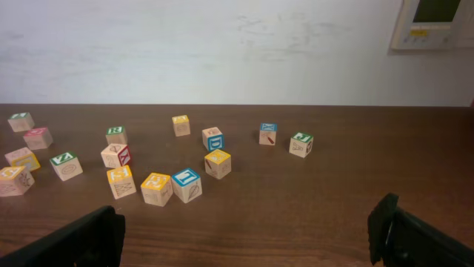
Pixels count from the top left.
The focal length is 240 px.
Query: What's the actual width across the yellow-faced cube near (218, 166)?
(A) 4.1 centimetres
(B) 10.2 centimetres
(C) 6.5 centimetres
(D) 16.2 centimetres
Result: (A)
